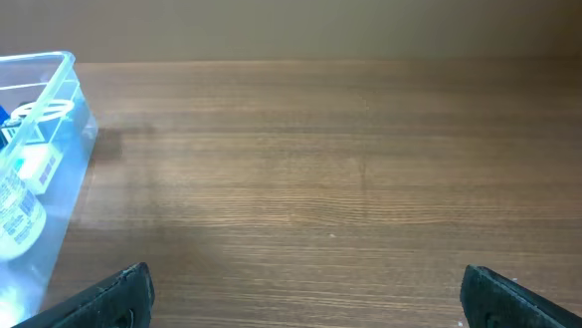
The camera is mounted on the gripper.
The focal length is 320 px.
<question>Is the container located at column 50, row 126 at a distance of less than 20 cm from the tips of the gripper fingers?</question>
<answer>no</answer>
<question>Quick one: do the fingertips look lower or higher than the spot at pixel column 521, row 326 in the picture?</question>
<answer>higher</answer>
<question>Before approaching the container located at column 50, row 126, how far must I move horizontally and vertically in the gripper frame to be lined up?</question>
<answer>27.9 cm left, 3.4 cm down</answer>
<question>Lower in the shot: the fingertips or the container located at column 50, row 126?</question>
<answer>the fingertips</answer>
